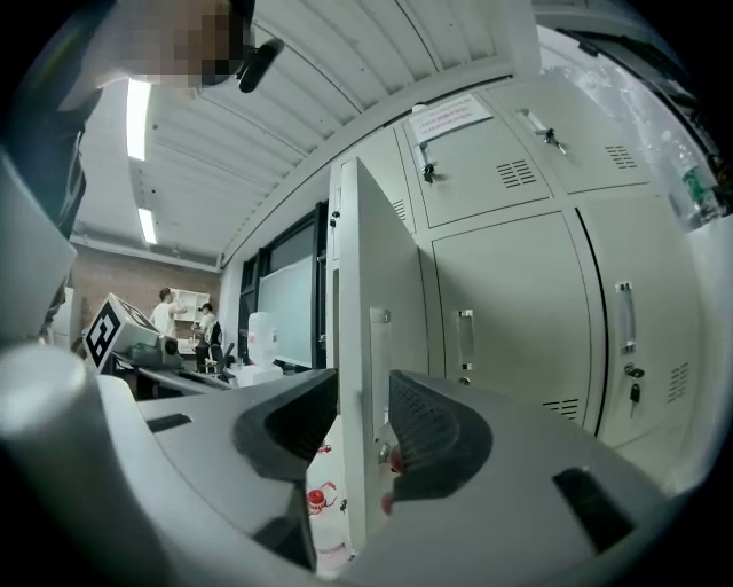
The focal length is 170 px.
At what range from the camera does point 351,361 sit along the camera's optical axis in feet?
0.384

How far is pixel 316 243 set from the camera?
177.3 centimetres

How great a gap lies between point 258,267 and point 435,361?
333.1 cm

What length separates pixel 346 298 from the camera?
0.414 feet

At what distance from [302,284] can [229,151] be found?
5.615 ft

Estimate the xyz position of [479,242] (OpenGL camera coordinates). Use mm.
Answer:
(213, 84, -279)

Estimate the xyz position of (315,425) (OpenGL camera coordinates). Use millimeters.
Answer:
(-28, -80, -82)

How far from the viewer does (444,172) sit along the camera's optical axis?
33.2cm

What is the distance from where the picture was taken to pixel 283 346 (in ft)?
6.749

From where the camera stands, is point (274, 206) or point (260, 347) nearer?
point (260, 347)

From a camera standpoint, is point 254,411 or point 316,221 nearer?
point 254,411

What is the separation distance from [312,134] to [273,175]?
74.2cm

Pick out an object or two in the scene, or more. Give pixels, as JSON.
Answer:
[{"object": "locker door", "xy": [383, 264]}]

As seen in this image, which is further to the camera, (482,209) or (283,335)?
(283,335)

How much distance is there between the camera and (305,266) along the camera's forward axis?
2008 mm

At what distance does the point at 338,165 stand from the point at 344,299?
0.679 m

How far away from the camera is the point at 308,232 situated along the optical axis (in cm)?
221.1

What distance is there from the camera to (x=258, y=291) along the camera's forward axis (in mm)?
2779
